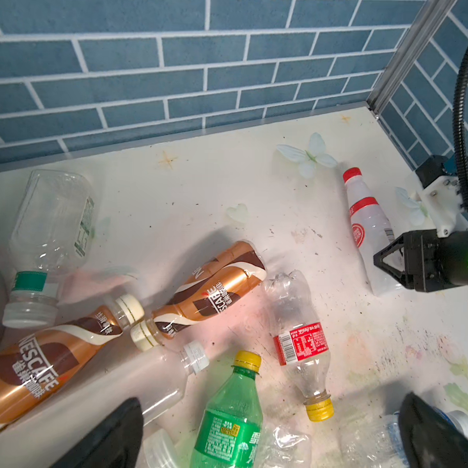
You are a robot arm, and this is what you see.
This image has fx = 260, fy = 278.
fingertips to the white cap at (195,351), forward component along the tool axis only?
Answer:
14.9 cm
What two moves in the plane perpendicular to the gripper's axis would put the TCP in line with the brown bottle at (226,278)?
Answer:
left 4.7 cm, then down 7.1 cm
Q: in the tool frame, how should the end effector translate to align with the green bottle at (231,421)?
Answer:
left 3.4 cm, then down 15.6 cm
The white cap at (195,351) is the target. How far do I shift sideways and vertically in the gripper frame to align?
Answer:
left 7.7 cm, then down 12.5 cm
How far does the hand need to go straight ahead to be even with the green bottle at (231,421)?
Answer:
9.7 cm
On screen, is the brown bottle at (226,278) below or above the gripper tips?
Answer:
above
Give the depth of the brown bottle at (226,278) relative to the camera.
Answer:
30.5 cm
